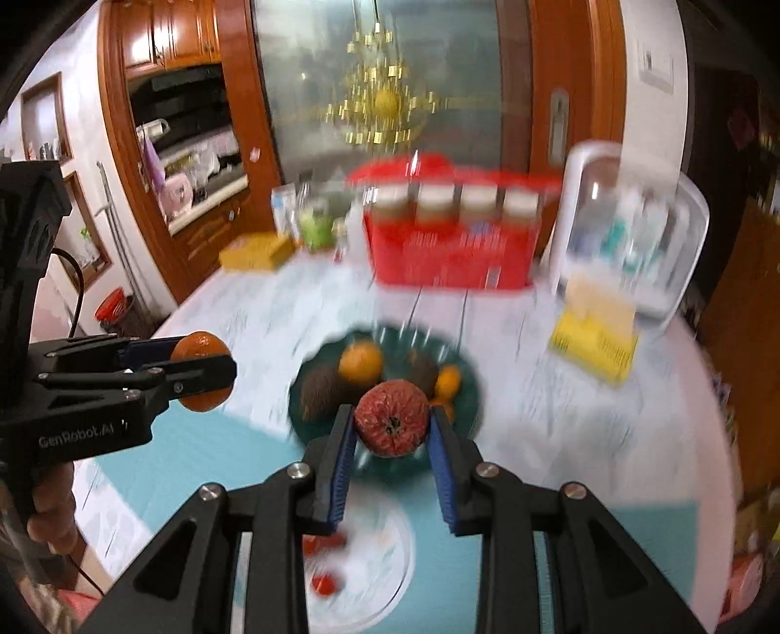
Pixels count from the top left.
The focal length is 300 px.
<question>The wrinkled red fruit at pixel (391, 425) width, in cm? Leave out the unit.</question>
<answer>3.0</answer>
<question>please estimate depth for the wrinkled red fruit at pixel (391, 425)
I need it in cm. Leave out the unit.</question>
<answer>10.7</answer>
